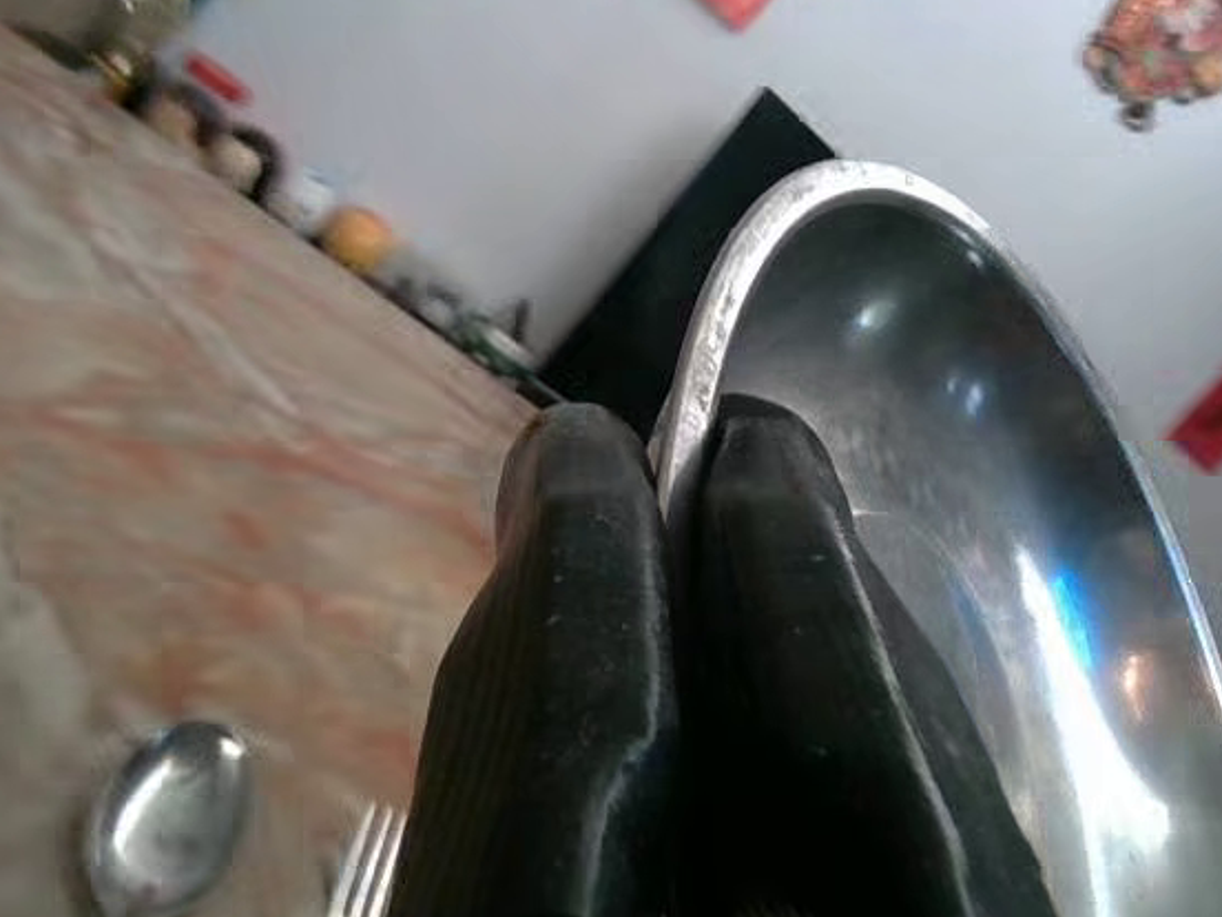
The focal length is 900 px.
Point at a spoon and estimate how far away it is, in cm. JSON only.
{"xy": [171, 814], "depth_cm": 25.8}
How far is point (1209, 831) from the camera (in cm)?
19.4
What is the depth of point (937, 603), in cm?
18.7
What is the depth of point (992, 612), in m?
0.200
